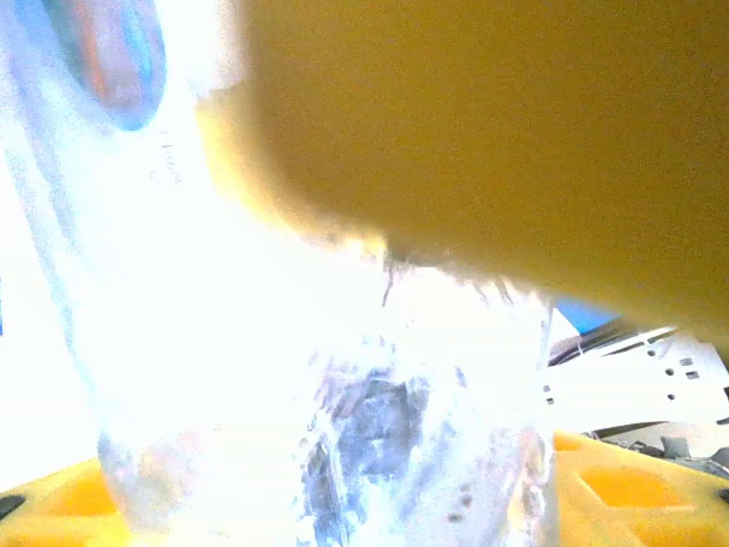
**Question:** How much distance lies between point 610,491 and point 45,330, point to point? I need it in cm.
**Answer:** 38.6

**Question:** Roughly how far is point 93,503 from point 619,473 in the actual scene? I need it in cm.
**Answer:** 7.8

**Question:** distance from point 70,484 to point 589,464? I need it in cm.
**Answer:** 7.7

**Question:** Find the distance between point 45,330 and the camera. I need it in cm.
**Answer:** 34.4

**Question:** which is deeper point 619,473 or point 0,422
**Answer:** point 0,422

**Question:** Quick one: depth of point 589,464? I need it in cm.
**Answer:** 7.3

